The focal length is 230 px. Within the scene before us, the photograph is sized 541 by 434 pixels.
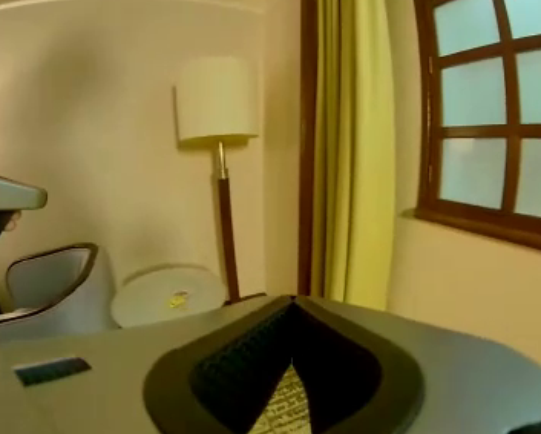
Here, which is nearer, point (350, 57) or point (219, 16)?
point (350, 57)

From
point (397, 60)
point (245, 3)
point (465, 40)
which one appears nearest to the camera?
point (465, 40)

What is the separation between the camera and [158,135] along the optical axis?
1215 millimetres

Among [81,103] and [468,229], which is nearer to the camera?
[468,229]

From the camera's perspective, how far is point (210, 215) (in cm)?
145.5

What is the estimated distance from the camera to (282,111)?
1.15 m

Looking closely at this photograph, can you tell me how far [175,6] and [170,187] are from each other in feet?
3.68

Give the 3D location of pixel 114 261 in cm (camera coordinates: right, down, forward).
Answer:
(-93.7, 29.1, 128.8)

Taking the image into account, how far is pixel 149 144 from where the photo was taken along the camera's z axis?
121.1cm

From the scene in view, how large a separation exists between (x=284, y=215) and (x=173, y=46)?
1193 millimetres

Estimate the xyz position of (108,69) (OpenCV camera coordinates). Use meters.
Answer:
(-0.940, -0.777, 1.004)

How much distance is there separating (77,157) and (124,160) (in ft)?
0.90

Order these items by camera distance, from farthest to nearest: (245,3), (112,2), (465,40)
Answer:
(245,3) → (112,2) → (465,40)

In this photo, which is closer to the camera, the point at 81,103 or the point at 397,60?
the point at 397,60

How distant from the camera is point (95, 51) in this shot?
94.4cm

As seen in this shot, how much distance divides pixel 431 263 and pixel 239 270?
3.950 feet

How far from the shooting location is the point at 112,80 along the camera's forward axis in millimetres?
1032

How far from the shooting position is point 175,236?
140.0cm

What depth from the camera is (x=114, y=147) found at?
1139 millimetres

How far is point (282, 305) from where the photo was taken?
10.4cm

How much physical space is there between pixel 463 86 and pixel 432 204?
0.43 metres

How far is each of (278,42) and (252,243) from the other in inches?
50.99

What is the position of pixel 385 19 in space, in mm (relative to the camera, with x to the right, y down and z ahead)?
(401, -688, 573)
